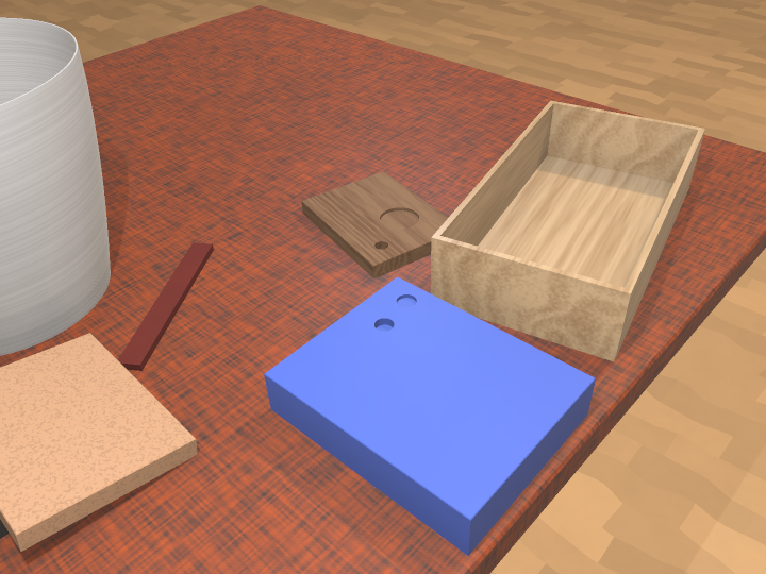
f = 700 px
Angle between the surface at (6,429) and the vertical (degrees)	81
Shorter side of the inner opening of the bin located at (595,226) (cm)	13.1
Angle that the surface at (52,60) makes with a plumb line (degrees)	6
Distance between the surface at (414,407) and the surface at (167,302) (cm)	23.3
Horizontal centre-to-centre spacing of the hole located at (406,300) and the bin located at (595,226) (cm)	18.4
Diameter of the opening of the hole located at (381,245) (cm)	1.1
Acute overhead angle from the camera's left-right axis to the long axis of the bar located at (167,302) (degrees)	81
